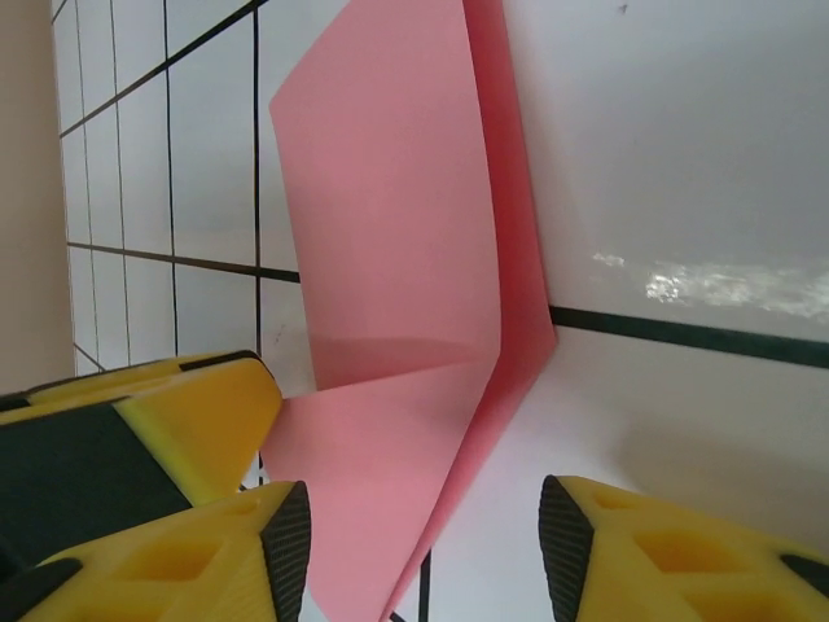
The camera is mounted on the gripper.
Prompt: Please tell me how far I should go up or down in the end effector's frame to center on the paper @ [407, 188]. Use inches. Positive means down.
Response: -1.7

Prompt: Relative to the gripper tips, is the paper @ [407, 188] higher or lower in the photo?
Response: higher

